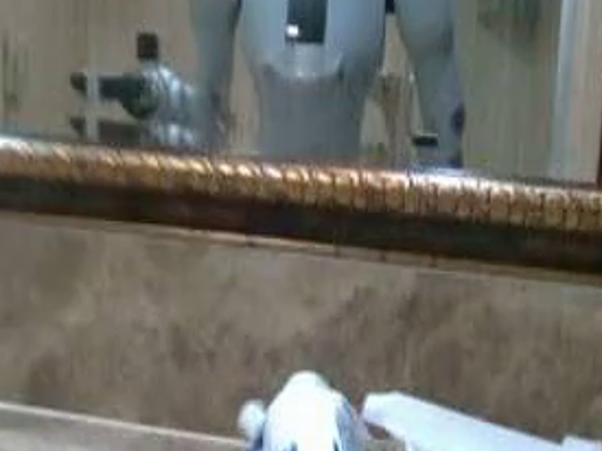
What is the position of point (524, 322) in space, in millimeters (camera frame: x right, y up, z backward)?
(172, -57, -554)

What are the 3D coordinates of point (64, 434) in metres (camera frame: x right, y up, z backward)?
(-0.195, -0.129, -0.582)

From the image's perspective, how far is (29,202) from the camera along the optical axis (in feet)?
2.00

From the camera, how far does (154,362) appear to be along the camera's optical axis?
0.60 meters

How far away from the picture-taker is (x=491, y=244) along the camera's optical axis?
55.1 cm

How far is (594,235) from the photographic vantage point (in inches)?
21.02

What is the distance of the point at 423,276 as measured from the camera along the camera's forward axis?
0.56 meters

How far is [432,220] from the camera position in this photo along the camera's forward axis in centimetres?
55.2

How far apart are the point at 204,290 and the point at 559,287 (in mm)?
280

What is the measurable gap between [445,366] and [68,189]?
0.33 meters

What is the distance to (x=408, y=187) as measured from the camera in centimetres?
54.4

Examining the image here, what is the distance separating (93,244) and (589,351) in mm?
406

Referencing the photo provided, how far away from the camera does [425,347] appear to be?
566 mm

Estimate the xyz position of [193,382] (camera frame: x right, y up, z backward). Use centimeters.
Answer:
(-9.0, -9.9, -59.7)

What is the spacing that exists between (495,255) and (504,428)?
0.10 metres

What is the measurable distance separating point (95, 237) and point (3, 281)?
92 mm

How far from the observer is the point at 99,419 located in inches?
24.07

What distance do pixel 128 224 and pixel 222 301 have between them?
0.09m
